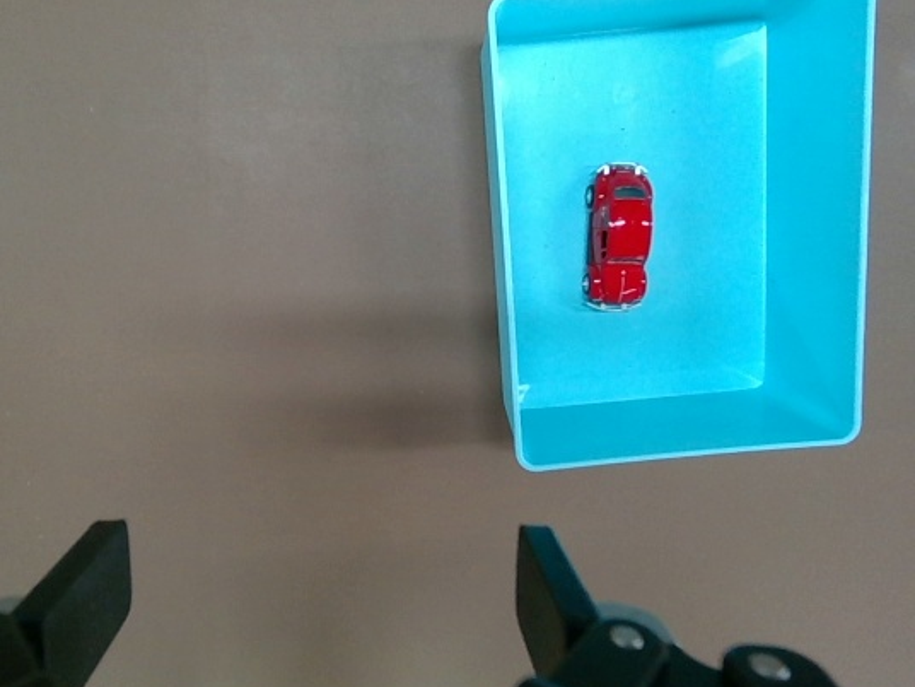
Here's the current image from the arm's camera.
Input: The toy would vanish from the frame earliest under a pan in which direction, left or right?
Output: left
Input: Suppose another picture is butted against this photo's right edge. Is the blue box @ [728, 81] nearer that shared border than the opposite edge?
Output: yes
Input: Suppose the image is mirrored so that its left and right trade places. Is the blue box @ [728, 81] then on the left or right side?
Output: left
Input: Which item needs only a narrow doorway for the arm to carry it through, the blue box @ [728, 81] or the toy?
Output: the toy
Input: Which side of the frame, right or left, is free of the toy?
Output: left
